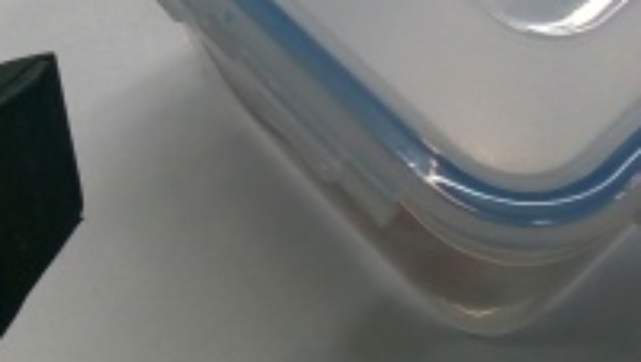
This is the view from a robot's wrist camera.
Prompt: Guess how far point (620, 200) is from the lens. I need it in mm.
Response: Somewhere near 92 mm.

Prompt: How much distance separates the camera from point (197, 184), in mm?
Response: Looks like 169 mm.

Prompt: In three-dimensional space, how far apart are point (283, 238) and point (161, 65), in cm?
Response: It comes to 6 cm.

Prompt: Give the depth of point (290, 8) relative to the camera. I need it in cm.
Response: It's about 11 cm away.

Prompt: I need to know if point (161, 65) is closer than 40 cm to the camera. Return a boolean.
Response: True

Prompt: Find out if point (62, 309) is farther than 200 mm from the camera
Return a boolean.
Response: False

